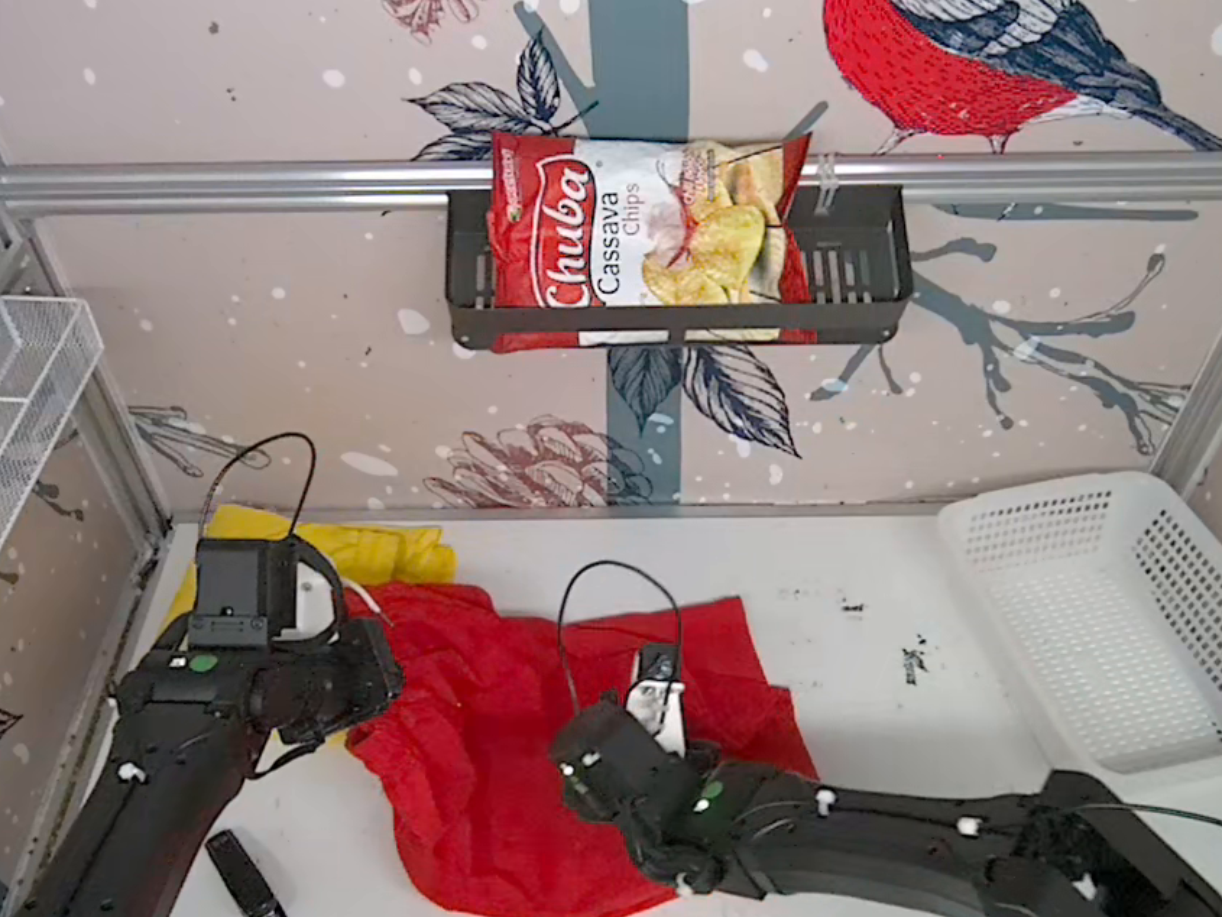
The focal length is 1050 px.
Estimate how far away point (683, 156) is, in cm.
88.4
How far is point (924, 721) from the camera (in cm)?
110.0
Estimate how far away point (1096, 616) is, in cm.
114.9
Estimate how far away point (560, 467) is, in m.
1.26
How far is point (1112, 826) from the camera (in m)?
0.52
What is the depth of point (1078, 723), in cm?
104.8
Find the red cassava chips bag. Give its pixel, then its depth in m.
(576, 220), 0.908 m
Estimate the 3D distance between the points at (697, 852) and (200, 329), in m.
0.79
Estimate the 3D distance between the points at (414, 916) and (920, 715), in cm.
54.0
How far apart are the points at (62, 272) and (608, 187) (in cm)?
56.5
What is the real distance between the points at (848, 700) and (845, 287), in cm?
40.6
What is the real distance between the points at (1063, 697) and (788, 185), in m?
0.58
